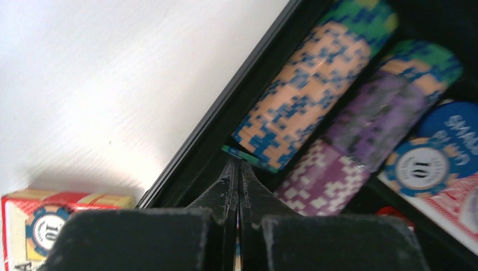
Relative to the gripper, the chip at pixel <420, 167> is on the right.
